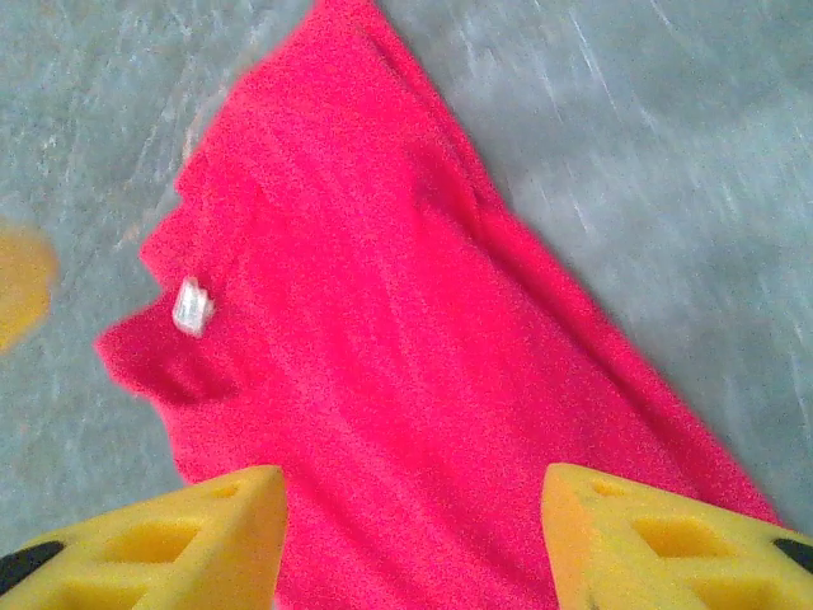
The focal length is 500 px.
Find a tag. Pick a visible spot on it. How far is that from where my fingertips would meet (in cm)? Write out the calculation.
Where the fingertips would meet: pixel (413, 487), depth ≈ 9.3 cm
Tag: pixel (192, 306), depth ≈ 24.3 cm
Forward = object depth - fingertip depth = 24.3 - 9.3 = 15.0 cm
Right of the fingertips ≈ -10.8 cm
Down from the fingertips ≈ -3.2 cm
Straight-line distance = √(forward² + right² + down²) = √(15.0² + (-10.8)² + (-3.2)²) = 18.8 cm
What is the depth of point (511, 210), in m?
0.19
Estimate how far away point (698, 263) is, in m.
0.16
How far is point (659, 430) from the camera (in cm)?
16.0
